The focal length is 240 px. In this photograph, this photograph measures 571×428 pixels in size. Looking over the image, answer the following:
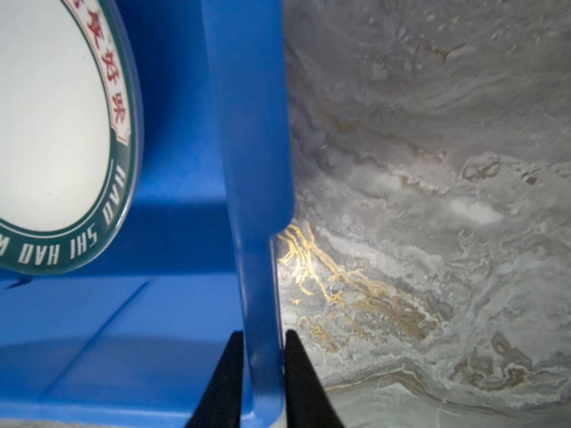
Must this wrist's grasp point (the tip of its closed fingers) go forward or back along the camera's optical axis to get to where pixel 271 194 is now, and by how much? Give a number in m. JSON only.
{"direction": "back", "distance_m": 0.030}

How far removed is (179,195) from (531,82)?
22.1cm

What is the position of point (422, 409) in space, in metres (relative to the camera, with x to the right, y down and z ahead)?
(0.112, 0.151, 0.214)

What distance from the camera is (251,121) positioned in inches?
2.35

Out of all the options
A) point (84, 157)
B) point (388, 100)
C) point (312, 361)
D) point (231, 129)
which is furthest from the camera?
point (312, 361)

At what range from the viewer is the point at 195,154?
155 millimetres

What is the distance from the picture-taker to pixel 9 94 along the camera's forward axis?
0.115 metres

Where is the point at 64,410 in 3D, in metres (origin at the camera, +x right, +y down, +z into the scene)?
(-0.103, 0.086, 0.104)

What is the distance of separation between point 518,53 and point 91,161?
0.239 meters

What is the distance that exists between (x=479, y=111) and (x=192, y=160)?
17.8cm

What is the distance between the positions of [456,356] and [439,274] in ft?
0.222

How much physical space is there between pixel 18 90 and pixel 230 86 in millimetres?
146

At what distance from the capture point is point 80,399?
104 mm

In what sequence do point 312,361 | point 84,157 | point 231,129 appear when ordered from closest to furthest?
point 231,129, point 84,157, point 312,361

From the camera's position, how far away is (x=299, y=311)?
0.636ft

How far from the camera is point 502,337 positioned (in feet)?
0.630

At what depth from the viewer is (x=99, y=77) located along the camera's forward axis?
10.4 cm

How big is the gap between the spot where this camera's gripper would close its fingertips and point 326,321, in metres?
0.113

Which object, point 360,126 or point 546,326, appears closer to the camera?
point 360,126

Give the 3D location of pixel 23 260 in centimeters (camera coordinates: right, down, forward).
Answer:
(-16.5, 2.8, 13.6)

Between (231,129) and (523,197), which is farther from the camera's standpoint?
(523,197)

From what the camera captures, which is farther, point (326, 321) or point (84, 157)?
point (326, 321)

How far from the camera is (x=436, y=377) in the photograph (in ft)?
0.672

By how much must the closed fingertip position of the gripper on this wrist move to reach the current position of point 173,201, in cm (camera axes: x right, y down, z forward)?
(-7.1, -5.6, 7.0)

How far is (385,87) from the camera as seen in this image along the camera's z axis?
0.486 ft

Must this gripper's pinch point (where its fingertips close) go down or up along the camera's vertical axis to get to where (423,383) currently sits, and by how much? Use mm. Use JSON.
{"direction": "down", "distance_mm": 79}

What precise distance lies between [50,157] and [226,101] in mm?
137
